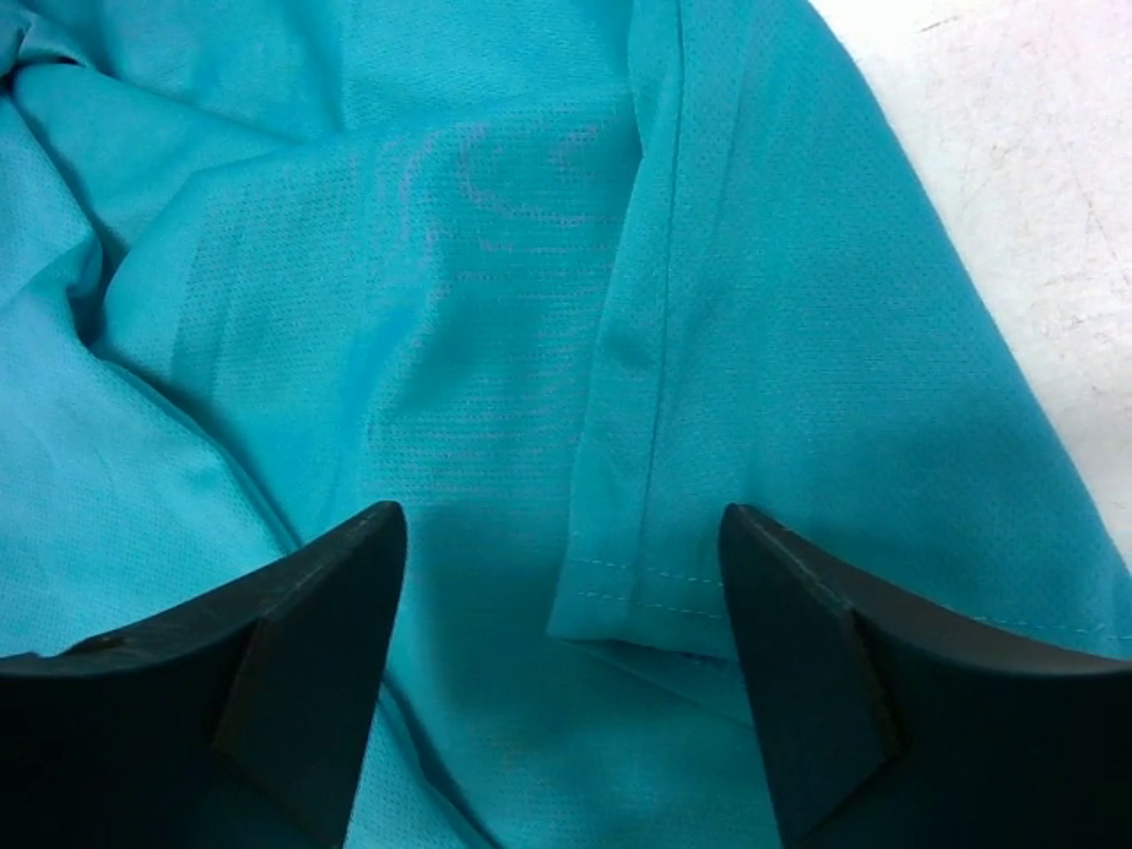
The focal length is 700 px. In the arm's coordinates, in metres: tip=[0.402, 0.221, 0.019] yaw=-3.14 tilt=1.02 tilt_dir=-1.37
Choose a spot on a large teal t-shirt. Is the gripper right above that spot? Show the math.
Large teal t-shirt: at (563, 278)
Spot straight below the gripper: (548, 509)
Offset right in the image ≈ 0.002 m
Offset up in the image ≈ 0.052 m
Image right, in the arm's axes = (cos(yaw), sin(yaw)) = (cos(-3.14), sin(-3.14)) = (-1.000, -0.002)
Image up, in the arm's axes = (-sin(yaw), cos(yaw)) = (0.002, -1.000)
Move = offset right × image right + offset up × image up = 0.002 × (-1.000, -0.002) + 0.052 × (0.002, -1.000) = (-0.002, -0.052) m
New position = tip + move = (0.402, 0.221) + (-0.002, -0.052) = (0.400, 0.169) m
Distance to move = √((-0.002)² + (-0.052)²) = 0.052 m
Lined up (within 0.02 m)? 0.052 ≥ 0.02, so no
